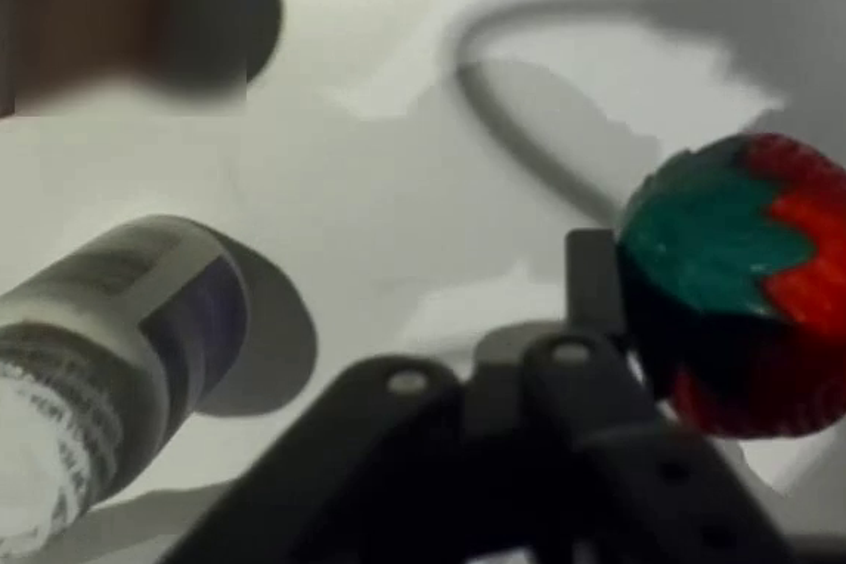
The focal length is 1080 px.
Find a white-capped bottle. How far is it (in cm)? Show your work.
Location: (71, 383)
Edges: (3, 295), (134, 477)
Size in pixels = √((134 − 3)² + (477 − 295)²) = 224 px
Actual size ≈ 4.5 cm
Distance from the camera = focal length × actual size / size in pixels = 1080 × 4.5 / 224 = 21.7 cm
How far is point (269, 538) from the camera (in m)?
0.094
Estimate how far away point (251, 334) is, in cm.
28.3
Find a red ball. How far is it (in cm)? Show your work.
Location: (833, 247)
Edges: (748, 135), (768, 437)
Size in pixels = √((768 − 748)² + (437 − 135)²) = 303 px
Actual size ≈ 4.5 cm
Distance from the camera = focal length × actual size / size in pixels = 1080 × 4.5 / 303 = 16.0 cm
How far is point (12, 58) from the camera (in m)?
0.190
